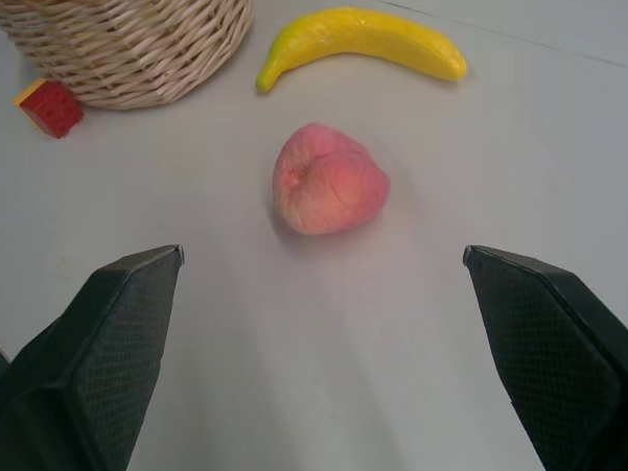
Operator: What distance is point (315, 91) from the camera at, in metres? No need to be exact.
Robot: 0.31 m
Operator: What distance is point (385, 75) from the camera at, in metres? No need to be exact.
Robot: 0.31 m
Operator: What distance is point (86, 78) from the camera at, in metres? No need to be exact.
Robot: 0.28 m
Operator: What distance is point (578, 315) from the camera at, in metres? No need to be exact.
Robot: 0.07 m
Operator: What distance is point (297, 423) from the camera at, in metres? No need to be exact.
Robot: 0.20 m
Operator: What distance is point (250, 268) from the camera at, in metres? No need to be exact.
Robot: 0.25 m
